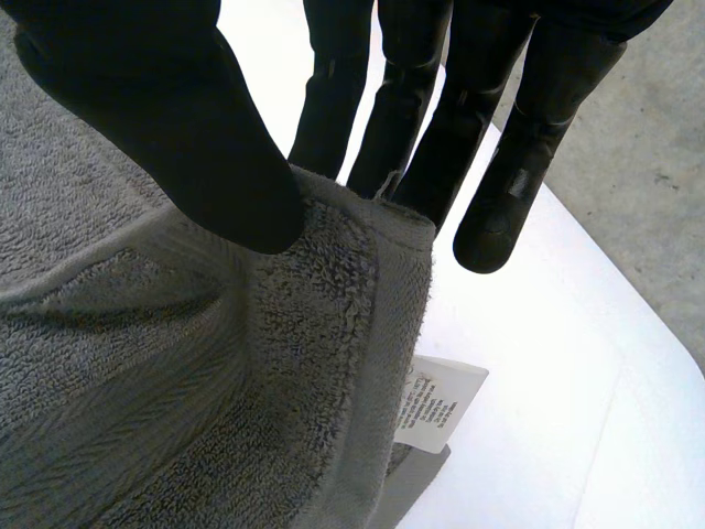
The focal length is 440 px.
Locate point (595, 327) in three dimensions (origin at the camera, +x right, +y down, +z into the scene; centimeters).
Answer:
(24.9, 6.8, 43.6)

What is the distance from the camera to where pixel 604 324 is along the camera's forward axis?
453mm

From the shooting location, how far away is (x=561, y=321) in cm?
40.1

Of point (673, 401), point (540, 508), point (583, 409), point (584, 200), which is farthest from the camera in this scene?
point (584, 200)

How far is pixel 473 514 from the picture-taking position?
0.772 feet

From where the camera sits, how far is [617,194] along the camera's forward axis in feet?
1.811

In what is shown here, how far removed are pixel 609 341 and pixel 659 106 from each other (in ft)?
0.934

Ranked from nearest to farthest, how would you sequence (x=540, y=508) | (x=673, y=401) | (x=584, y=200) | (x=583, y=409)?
(x=540, y=508) → (x=583, y=409) → (x=673, y=401) → (x=584, y=200)

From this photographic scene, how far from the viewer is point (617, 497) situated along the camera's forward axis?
0.310 meters

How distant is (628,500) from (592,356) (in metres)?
0.122

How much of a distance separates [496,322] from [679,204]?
1.154 feet

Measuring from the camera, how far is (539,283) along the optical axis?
419mm

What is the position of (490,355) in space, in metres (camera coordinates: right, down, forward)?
(0.103, 0.068, 0.313)

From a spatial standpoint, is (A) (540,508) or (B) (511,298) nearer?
(A) (540,508)

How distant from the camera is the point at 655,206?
532mm

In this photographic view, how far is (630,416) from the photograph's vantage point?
0.382m

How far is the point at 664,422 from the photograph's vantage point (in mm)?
414

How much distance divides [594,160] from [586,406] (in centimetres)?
34.7

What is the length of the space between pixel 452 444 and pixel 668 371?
0.382 metres

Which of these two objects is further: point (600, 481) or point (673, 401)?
point (673, 401)

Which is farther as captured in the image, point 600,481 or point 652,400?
point 652,400

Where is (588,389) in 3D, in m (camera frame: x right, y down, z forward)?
(0.203, 0.109, 0.365)

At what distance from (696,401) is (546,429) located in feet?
1.041
